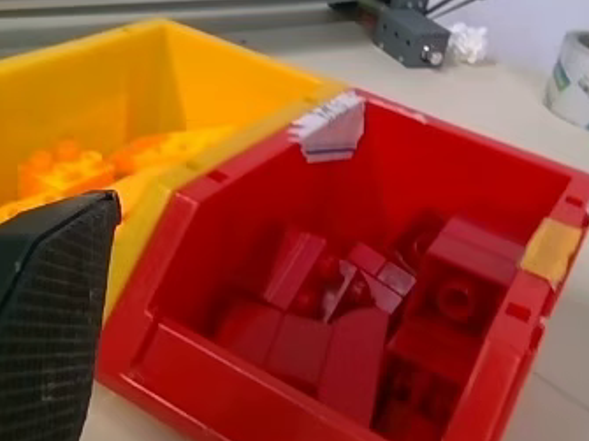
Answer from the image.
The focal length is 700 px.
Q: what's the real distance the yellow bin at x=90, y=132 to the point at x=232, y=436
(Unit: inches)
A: roughly 7.2 inches
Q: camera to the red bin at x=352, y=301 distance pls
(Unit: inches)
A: Estimated at 10.3 inches.
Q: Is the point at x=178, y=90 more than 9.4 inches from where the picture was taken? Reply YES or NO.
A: YES
